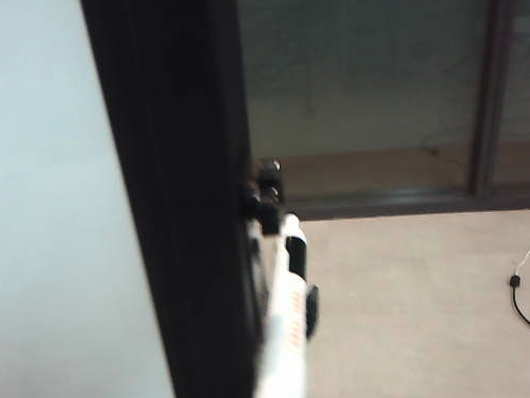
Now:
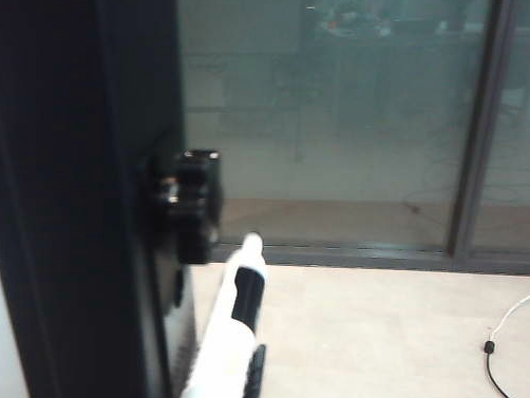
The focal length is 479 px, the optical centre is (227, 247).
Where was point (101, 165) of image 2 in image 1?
[217, 179]
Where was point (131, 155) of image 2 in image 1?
[233, 171]
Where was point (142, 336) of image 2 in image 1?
[242, 284]
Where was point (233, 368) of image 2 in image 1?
[298, 303]
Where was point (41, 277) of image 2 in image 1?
[177, 251]
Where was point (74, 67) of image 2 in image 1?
[201, 124]
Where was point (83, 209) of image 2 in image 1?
[205, 207]
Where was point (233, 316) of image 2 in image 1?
[290, 270]
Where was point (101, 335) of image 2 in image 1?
[216, 285]
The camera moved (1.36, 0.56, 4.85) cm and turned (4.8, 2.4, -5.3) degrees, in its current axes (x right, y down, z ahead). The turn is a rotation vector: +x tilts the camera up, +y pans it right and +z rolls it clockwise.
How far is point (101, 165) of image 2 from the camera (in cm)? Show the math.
Same point in image 1: (217, 179)
Lens distortion: small
With the camera's turn undone = (217, 179) rotated by (-4.8, -2.4, 5.3) degrees = (202, 218)
Disparity in x = 202 − 101 = 101 px
Pixels from centre = 202 − 227 = -25 px
Depth = (focal length × move right − pixels from centre × move ahead) ÷ disparity = (479 × 1.36 − (-25) × 4.85) ÷ 101 = (651.44 − (-121.25)) ÷ 101 = 772.69 ÷ 101 = 7.7 cm
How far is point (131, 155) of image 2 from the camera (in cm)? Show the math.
Same point in image 1: (233, 171)
Lens distortion: small
With the camera's turn undone = (233, 171) rotated by (-4.8, -2.4, 5.3) degrees = (218, 212)
Disparity in x = 218 − 131 = 87 px
Pixels from centre = 218 − 227 = -9 px
Depth = (focal length × move right − pixels from centre × move ahead) ÷ disparity = (479 × 1.36 − (-9) × 4.85) ÷ 87 = (651.44 − (-43.65)) ÷ 87 = 695.09 ÷ 87 = 8.0 cm
